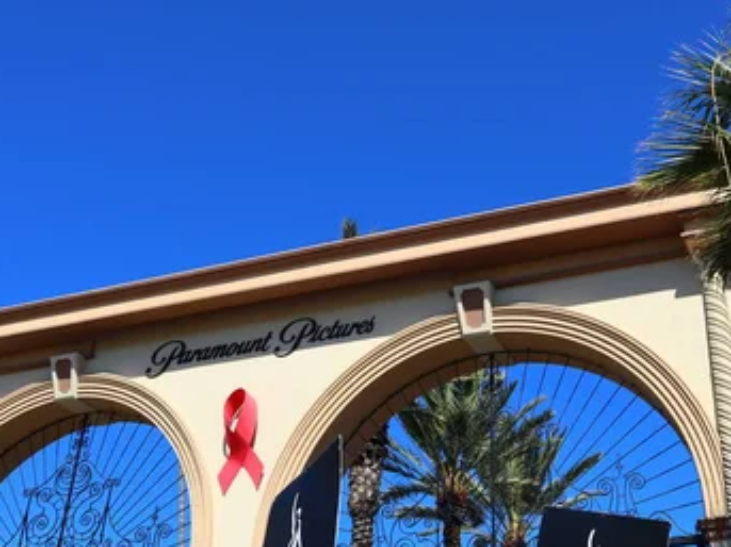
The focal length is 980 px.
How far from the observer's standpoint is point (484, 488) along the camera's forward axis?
2236 centimetres

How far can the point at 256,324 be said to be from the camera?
13.1m

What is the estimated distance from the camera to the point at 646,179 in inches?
336

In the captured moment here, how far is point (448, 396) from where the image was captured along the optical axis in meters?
20.9

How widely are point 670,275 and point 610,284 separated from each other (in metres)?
0.70

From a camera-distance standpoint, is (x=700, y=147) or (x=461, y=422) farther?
(x=461, y=422)

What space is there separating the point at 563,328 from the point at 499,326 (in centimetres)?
78

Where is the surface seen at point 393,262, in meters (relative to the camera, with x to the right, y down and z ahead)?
(0.35, -0.13, 12.10)

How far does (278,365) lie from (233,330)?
1004 mm

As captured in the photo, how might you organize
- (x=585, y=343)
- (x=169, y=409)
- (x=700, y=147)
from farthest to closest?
(x=169, y=409) → (x=585, y=343) → (x=700, y=147)

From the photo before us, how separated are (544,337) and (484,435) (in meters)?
9.69

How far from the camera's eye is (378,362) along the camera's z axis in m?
11.9

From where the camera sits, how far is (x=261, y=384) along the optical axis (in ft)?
41.1

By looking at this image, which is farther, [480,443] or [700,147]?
[480,443]

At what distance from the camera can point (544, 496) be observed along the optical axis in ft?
72.4

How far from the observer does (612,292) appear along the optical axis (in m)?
11.0

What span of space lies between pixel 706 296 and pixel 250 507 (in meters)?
5.76

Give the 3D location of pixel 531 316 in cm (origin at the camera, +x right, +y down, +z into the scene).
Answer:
(194, 50, 1129)

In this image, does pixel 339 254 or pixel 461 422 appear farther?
pixel 461 422

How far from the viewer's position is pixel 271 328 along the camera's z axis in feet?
42.6

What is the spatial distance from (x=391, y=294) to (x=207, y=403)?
275 cm

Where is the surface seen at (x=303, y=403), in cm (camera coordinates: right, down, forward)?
(-75, 159, 1207)

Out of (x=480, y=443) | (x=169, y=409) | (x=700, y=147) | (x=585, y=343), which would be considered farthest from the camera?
(x=480, y=443)
